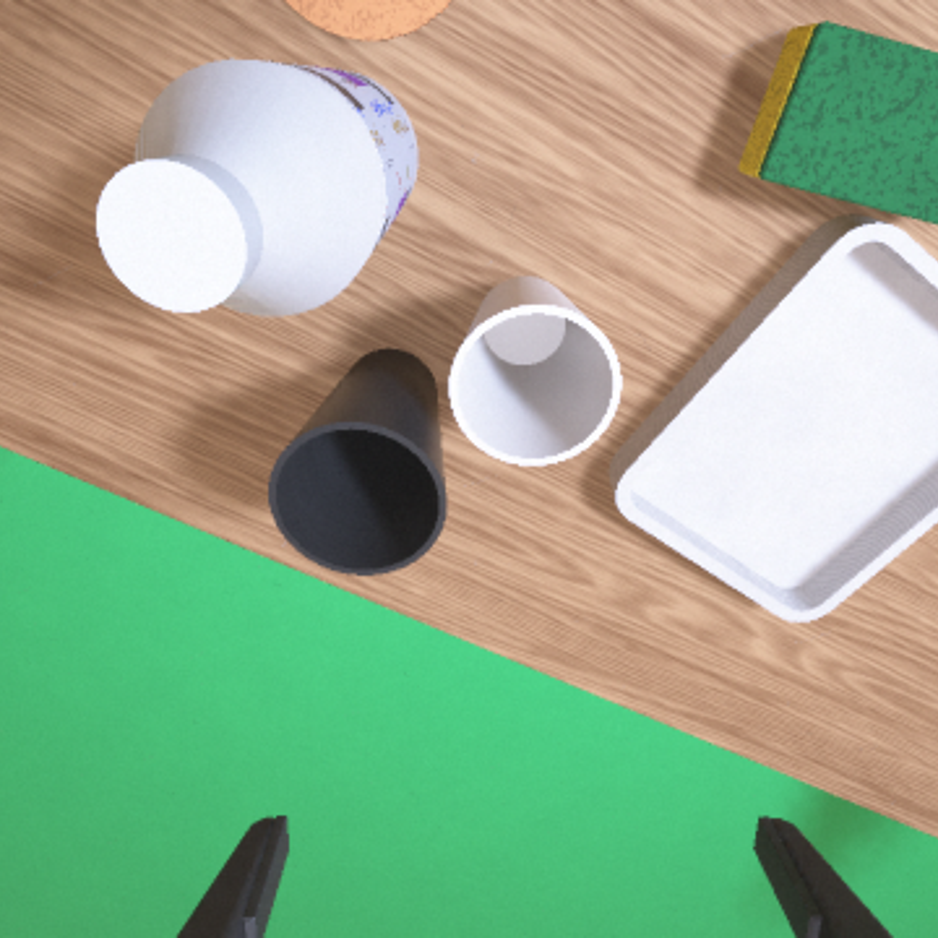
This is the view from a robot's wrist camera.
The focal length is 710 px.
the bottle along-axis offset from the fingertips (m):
0.094
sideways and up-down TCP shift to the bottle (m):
left by 0.050 / up by 0.103
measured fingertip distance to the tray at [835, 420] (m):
0.334
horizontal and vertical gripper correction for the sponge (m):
right by 0.157 / up by 0.135
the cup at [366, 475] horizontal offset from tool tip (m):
left by 0.057
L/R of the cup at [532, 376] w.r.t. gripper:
right
